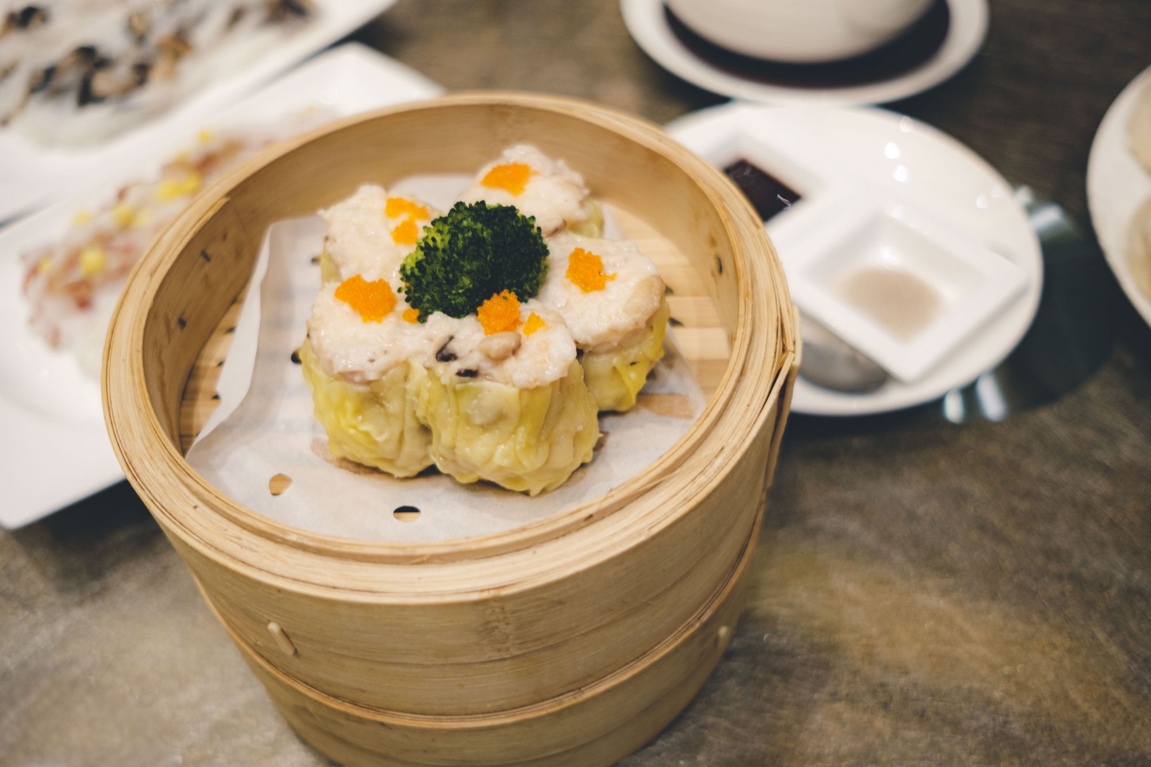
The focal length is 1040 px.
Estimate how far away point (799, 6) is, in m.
0.42
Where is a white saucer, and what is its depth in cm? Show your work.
Pixel: (887, 175)
Opposite edges: (746, 103), (1015, 344)
Size in pixels = √((1015 − 746)² + (344 − 103)²) = 361 px
Real size ≈ 14.2 cm
Depth = focal length × real size ÷ size in pixels = 1040 × 14.2 ÷ 361 = 40.9 cm
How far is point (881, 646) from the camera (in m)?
0.32
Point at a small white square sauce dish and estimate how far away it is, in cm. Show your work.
Pixel: (898, 282)
Opposite edges: (782, 259), (1006, 303)
Size in pixels = √((1006 − 782)² + (303 − 259)²) = 228 px
Real size ≈ 8.0 cm
Depth = focal length × real size ÷ size in pixels = 1040 × 8.0 ÷ 228 = 36.5 cm
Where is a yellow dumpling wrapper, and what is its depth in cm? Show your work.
Pixel: (511, 431)
Opposite edges: (421, 419), (598, 435)
Size in pixels = √((598 − 421)² + (435 − 419)²) = 178 px
Real size ≈ 4.3 cm
Depth = focal length × real size ÷ size in pixels = 1040 × 4.3 ÷ 178 = 25.1 cm
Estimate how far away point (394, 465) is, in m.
0.26
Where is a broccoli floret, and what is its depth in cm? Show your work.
Pixel: (474, 259)
Opposite edges: (404, 285), (542, 235)
Size in pixels = √((542 − 404)² + (285 − 235)²) = 147 px
Real size ≈ 3.5 cm
Depth = focal length × real size ÷ size in pixels = 1040 × 3.5 ÷ 147 = 24.8 cm
